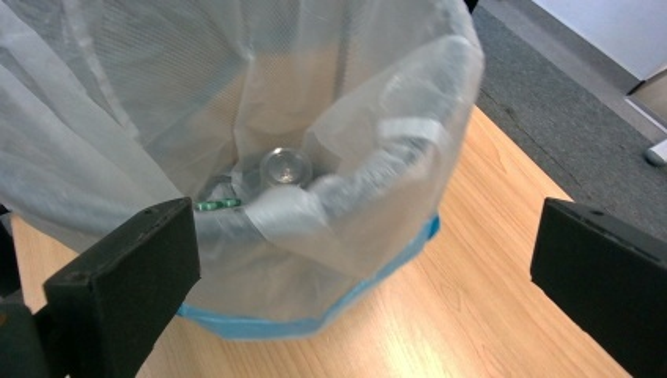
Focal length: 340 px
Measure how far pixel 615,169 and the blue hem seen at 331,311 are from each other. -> 143.5cm.
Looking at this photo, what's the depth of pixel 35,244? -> 37.8cm.
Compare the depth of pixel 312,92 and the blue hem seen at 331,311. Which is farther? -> Pixel 312,92.
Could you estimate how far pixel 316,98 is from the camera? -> 32.6cm.
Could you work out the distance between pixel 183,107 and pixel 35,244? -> 25.1cm.
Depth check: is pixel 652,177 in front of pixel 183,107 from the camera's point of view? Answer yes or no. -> No.
